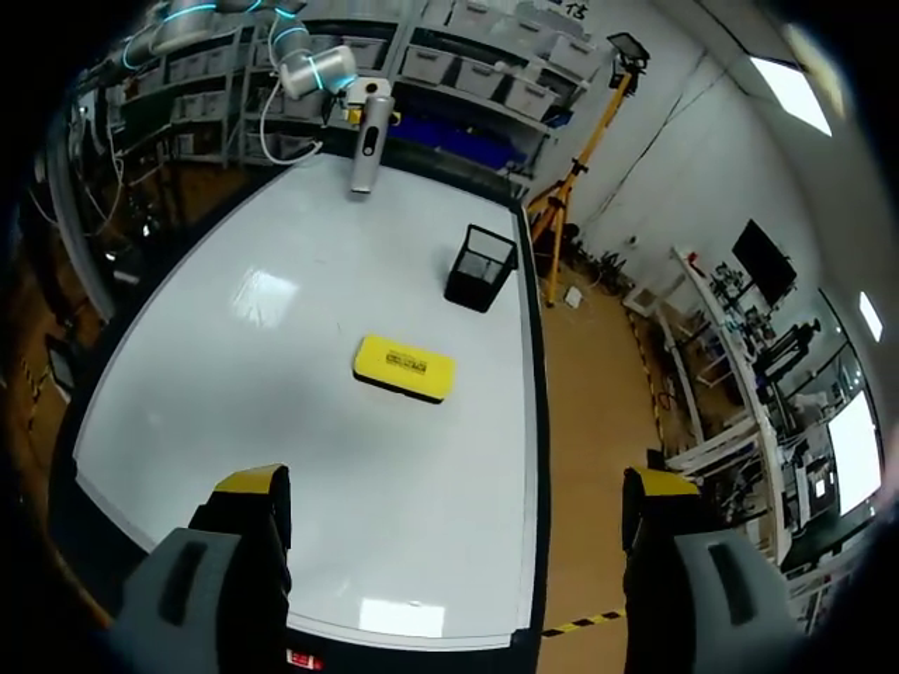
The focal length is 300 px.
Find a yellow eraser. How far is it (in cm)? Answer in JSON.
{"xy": [401, 368], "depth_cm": 32.8}
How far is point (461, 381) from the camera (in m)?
0.368
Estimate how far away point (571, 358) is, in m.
1.678
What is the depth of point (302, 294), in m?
0.359
